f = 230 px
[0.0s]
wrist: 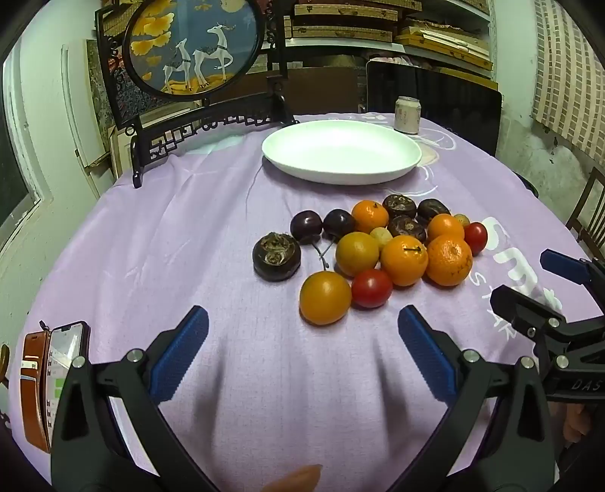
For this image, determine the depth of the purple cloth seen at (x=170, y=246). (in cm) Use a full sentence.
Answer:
The distance from the camera to the purple cloth seen at (x=170, y=246) is 22.9 centimetres.
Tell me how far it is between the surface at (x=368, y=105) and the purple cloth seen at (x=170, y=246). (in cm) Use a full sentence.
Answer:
The estimated distance from the purple cloth seen at (x=170, y=246) to the surface at (x=368, y=105) is 114.6 centimetres.
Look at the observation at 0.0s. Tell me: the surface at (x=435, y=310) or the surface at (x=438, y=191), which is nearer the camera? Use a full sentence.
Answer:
Of the surface at (x=435, y=310) and the surface at (x=438, y=191), the camera is closer to the surface at (x=435, y=310).
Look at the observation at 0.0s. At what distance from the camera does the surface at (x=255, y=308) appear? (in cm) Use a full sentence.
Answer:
In camera coordinates, the surface at (x=255, y=308) has a depth of 17.3 centimetres.
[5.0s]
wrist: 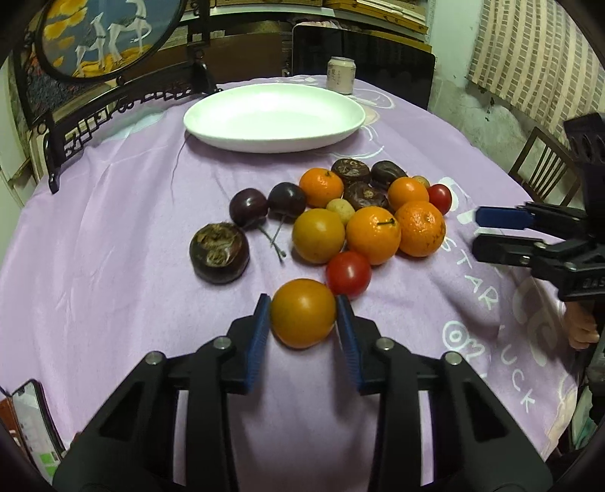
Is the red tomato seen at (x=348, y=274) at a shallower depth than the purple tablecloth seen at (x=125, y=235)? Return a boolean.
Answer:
true
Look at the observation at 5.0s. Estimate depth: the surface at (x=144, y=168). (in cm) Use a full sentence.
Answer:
The surface at (x=144, y=168) appears at a camera distance of 23.0 centimetres.
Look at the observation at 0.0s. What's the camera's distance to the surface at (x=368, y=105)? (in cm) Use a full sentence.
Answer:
The depth of the surface at (x=368, y=105) is 100.6 centimetres.
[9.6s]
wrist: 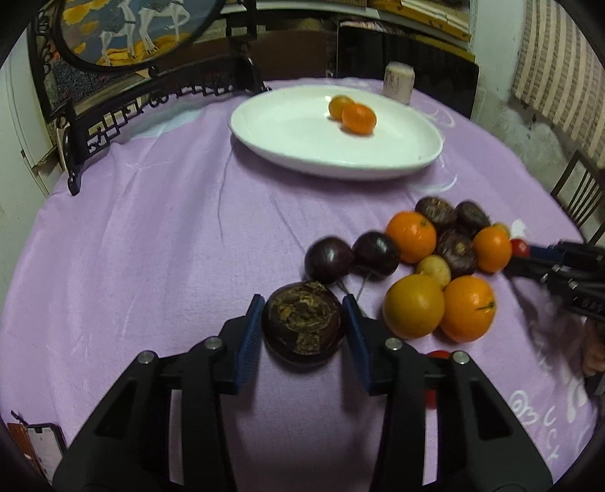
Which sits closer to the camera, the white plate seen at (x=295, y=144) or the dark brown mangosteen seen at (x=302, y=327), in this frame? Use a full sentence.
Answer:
Depth-wise, of the white plate seen at (x=295, y=144) and the dark brown mangosteen seen at (x=302, y=327), the nearer is the dark brown mangosteen.
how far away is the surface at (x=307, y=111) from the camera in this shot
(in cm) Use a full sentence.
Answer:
In this image, the depth of the surface at (x=307, y=111) is roughly 30.9 centimetres.
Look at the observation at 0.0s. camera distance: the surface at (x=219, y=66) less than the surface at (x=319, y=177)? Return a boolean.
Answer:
false
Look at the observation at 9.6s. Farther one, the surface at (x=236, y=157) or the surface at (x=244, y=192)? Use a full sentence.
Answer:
Comparing the surface at (x=236, y=157) with the surface at (x=244, y=192), the object at greater depth is the surface at (x=236, y=157).
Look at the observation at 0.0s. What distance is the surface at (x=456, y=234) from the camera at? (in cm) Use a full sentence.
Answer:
The z-distance from the camera to the surface at (x=456, y=234) is 18.5 centimetres.
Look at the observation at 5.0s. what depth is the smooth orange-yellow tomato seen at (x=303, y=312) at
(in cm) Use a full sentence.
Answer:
The smooth orange-yellow tomato seen at (x=303, y=312) is at a depth of 10.8 centimetres.
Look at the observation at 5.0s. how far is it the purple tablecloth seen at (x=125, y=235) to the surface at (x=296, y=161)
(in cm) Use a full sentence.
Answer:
The segment joining the purple tablecloth seen at (x=125, y=235) and the surface at (x=296, y=161) has a length of 19.0 centimetres.
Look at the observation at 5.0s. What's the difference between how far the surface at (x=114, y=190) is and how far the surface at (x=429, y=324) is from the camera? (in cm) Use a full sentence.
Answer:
Compared with the surface at (x=429, y=324), the surface at (x=114, y=190) is farther from the lens by 6.5 centimetres.
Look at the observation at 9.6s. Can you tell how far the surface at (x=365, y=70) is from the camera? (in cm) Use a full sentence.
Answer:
The surface at (x=365, y=70) sits 207.4 centimetres from the camera.
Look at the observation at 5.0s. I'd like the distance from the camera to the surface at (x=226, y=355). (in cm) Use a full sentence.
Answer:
The distance between the camera and the surface at (x=226, y=355) comes out to 7.1 centimetres.
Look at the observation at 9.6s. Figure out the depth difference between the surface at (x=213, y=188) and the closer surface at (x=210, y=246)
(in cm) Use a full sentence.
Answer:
Relative to the surface at (x=210, y=246), the surface at (x=213, y=188) is further back by 4.1 centimetres.
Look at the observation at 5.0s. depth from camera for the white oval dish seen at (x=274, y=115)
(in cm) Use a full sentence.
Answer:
The camera sees the white oval dish seen at (x=274, y=115) at a depth of 32.4 centimetres.
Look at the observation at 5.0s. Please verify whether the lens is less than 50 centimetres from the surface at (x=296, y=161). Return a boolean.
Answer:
true
